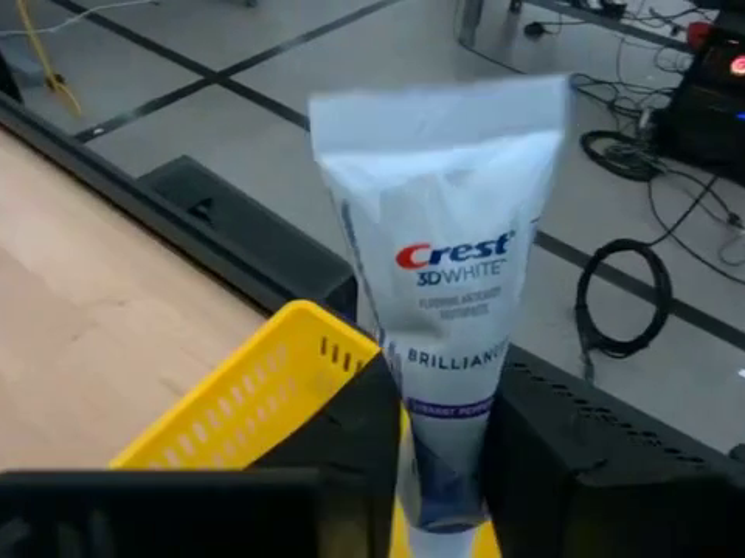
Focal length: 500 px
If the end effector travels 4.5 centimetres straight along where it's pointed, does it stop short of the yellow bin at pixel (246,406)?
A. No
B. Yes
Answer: B.
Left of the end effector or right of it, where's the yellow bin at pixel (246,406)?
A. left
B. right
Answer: A.
